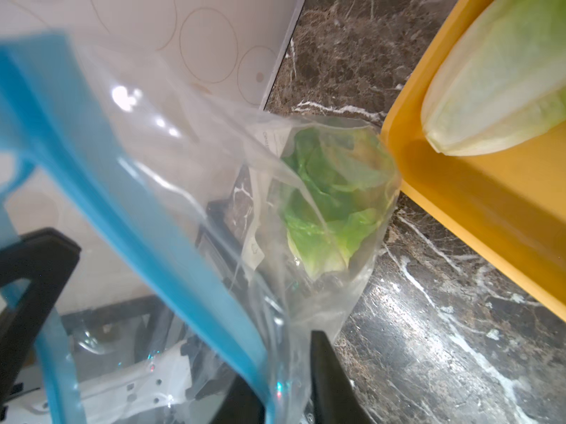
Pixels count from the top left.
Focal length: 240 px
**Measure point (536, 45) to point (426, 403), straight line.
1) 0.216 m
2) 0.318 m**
2

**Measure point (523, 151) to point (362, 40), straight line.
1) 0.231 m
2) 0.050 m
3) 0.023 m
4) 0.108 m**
1

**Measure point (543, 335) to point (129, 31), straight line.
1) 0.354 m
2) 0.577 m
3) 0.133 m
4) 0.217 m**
2

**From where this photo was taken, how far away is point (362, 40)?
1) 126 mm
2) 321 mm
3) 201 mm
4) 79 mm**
2

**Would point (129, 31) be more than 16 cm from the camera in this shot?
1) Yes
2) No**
1

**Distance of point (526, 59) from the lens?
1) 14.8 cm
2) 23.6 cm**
1

